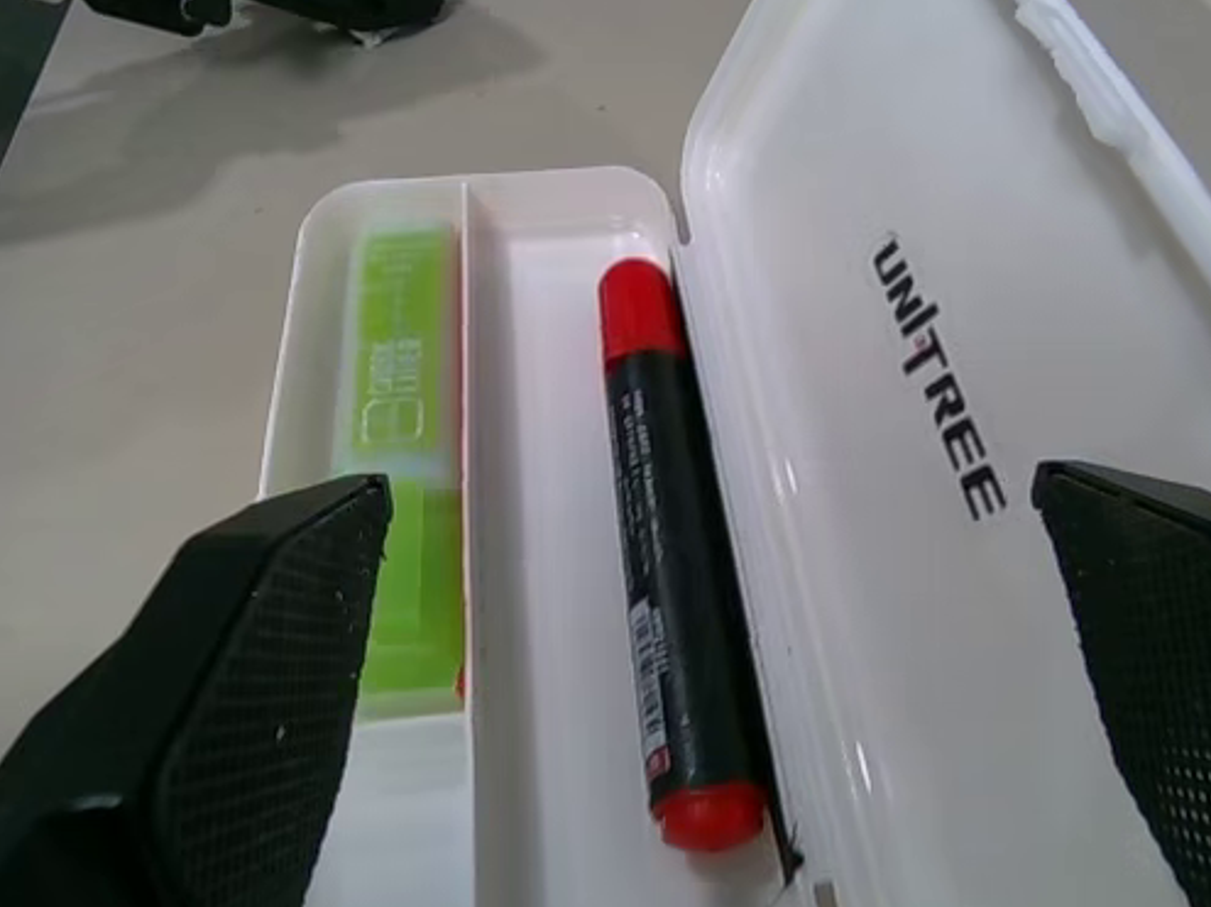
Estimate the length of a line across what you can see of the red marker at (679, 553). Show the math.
True size ≈ 1.8 cm
Edge pixels: (625, 561), (727, 548)
Apparent size = √((727 − 625)² + (561 − 548)²) = 103 px
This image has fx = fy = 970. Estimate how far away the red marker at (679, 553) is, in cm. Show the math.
Distance from the camera = focal length × true size / apparent size = 970 × 1.8 / 103 = 17.0 cm
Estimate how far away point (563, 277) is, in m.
0.245
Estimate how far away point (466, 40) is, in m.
0.313
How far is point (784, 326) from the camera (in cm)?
19.3
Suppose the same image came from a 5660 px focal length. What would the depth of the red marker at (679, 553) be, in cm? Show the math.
Distance from the camera = focal length × true size / apparent size = 5660 × 1.8 / 103 = 98.9 cm
